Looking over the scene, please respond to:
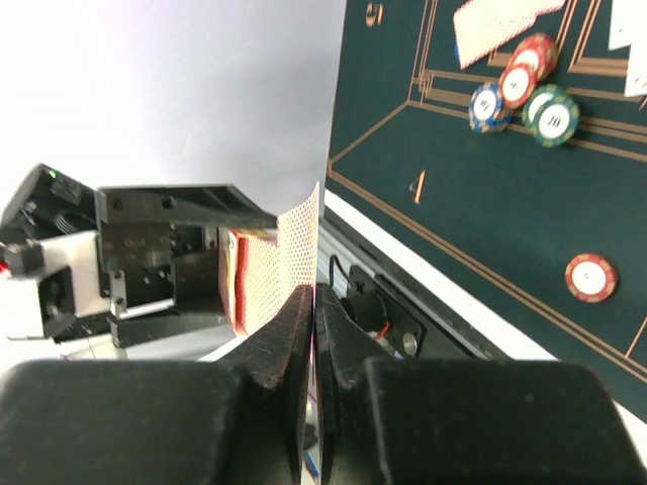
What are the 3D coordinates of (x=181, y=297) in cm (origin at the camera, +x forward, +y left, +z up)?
(30.6, 10.8, -4.4)

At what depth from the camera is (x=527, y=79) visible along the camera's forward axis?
13.87 inches

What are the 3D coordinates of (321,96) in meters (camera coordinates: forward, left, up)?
(0.742, -0.001, 0.270)

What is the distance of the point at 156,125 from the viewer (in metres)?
0.65

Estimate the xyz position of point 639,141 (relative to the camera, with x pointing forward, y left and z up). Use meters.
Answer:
(0.296, -0.240, 0.075)

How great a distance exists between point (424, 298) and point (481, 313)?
0.10 metres

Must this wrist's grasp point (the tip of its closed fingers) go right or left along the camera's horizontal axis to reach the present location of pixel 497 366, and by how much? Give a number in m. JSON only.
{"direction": "right", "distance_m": 0.018}

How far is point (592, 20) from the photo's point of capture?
31.8cm

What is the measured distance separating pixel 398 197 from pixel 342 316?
0.49m

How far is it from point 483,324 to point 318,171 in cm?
46.8

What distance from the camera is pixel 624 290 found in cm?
31.4

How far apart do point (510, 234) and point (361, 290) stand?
12.23 inches

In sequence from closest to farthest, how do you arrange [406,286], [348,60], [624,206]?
1. [624,206]
2. [406,286]
3. [348,60]

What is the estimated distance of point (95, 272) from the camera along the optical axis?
0.28m

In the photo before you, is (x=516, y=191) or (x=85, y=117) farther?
(x=85, y=117)

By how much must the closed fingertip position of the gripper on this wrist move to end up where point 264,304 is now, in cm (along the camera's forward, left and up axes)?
(9.0, 3.1, -1.9)

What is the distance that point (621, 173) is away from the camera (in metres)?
0.31

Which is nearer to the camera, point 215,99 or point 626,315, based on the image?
point 626,315

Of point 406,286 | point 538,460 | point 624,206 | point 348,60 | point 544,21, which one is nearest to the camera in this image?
point 538,460

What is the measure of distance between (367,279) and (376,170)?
17.7cm

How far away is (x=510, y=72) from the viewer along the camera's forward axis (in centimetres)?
36.7

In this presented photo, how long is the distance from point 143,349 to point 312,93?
569mm

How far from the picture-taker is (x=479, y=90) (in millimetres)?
397

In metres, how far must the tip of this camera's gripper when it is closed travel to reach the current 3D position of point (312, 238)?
0.02

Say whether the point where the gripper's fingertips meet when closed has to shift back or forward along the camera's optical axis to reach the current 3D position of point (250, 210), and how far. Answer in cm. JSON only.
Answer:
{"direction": "forward", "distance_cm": 15.0}

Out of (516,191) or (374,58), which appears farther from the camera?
(374,58)

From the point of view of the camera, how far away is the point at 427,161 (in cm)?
51.1
